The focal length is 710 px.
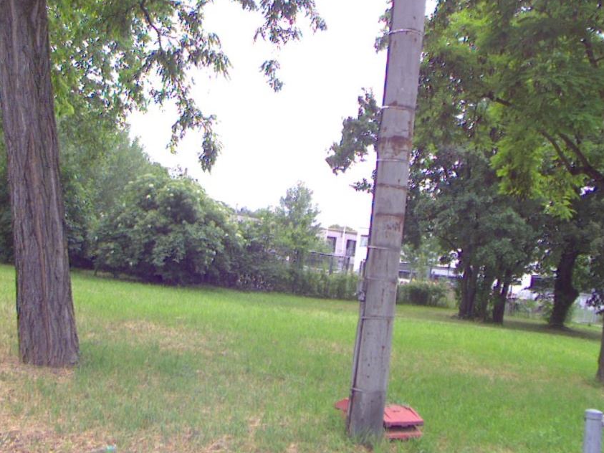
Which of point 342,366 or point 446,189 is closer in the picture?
point 342,366

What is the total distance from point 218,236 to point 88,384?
17414mm

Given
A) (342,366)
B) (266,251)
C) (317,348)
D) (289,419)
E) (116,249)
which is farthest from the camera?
(266,251)

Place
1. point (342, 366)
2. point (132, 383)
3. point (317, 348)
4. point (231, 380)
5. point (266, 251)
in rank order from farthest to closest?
point (266, 251), point (317, 348), point (342, 366), point (231, 380), point (132, 383)

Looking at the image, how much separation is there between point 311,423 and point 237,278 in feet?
71.9

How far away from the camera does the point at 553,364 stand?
13.7 meters

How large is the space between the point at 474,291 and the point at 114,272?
14.7 m

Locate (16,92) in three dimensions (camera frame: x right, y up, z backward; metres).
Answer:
(-2.70, 1.22, -6.54)

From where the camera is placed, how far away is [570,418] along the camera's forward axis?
765 centimetres

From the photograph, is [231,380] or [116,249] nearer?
[231,380]

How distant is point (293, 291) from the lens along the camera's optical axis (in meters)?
30.2

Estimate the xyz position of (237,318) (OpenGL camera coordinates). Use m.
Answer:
(-1.36, -1.84, -14.63)

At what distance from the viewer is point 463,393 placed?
27.4 feet

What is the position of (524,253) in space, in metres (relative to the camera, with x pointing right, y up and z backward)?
(8.98, -1.11, -30.14)

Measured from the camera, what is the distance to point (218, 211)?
24.5 metres

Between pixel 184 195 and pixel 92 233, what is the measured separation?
3.94 metres

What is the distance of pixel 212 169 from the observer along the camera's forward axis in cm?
1199

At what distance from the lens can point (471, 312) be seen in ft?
99.3

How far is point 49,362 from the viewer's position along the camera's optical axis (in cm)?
674

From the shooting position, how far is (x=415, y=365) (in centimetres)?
1082

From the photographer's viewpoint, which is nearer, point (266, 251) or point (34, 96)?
point (34, 96)

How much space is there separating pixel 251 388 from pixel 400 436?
2.18 m

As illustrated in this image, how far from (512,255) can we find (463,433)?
65.7 ft
